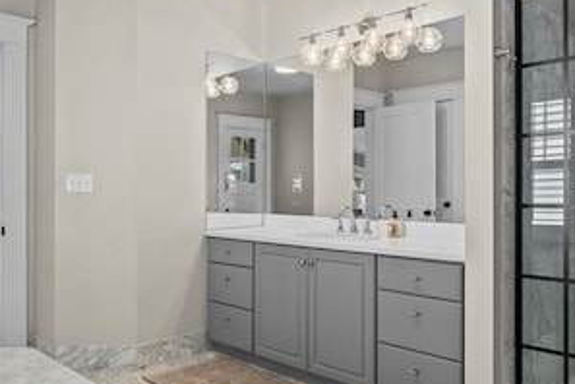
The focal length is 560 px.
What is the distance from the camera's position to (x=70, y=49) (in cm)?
330

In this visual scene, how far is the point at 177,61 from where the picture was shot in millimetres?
3556

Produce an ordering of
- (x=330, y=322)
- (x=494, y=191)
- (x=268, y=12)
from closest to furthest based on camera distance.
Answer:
1. (x=494, y=191)
2. (x=330, y=322)
3. (x=268, y=12)

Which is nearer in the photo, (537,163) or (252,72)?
(537,163)

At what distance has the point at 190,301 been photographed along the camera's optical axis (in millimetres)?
3592

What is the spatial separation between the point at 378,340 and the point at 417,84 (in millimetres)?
1393

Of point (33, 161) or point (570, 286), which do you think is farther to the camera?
point (33, 161)

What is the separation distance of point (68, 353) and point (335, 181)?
1.90 m

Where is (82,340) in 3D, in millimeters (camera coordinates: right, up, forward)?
(-1209, -874, 3249)

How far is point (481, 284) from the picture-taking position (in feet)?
7.52

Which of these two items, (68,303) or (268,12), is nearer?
(68,303)

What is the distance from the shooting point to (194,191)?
3.65 m

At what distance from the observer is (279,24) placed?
395 centimetres

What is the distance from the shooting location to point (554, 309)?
2.33m

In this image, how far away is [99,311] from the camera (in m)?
3.28

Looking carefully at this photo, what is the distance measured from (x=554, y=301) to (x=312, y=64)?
6.82 feet

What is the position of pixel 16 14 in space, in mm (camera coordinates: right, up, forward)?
(-1670, 1085, 3442)

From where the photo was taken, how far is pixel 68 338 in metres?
3.23

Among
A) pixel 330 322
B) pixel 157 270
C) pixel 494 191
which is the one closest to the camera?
pixel 494 191

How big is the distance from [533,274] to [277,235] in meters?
1.49

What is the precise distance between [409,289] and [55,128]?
7.21 ft

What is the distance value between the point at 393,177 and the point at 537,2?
1166 mm

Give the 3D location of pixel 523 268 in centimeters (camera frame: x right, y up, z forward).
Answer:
(100, -33, 239)
